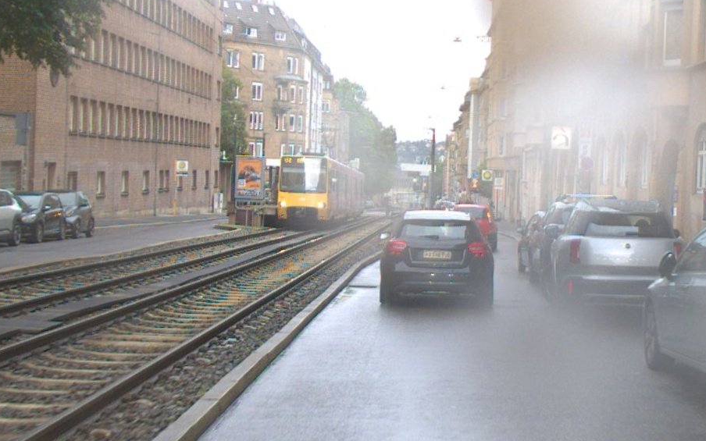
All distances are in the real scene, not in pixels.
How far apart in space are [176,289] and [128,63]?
49.0 m

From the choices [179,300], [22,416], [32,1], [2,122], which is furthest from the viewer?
[2,122]

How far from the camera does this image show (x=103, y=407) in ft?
30.7

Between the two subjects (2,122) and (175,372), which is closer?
(175,372)

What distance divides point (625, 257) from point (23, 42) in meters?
13.6

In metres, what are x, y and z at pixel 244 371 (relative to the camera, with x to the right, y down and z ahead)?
(-0.91, 1.23, 10.84)

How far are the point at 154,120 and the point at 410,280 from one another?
195 feet

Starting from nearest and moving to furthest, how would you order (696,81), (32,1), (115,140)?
(32,1)
(696,81)
(115,140)

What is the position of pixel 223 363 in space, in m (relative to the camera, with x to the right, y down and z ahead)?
(-1.21, 1.28, 11.98)

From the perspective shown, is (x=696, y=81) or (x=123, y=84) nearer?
(x=696, y=81)

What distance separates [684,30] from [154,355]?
23.0 m

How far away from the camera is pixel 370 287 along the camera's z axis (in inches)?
917

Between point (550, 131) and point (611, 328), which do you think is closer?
point (611, 328)

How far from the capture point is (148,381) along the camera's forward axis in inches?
420

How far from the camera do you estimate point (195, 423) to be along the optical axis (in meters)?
8.25

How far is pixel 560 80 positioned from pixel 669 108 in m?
30.3

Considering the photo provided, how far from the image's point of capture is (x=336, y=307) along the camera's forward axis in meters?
18.7

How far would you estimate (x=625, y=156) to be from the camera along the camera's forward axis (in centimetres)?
4436

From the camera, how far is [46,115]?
178 ft

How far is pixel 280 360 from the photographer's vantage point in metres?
12.5

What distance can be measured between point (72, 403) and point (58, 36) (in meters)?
18.0

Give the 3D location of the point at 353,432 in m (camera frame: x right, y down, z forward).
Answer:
(0.01, 1.36, 8.55)

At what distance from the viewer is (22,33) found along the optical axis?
2439cm
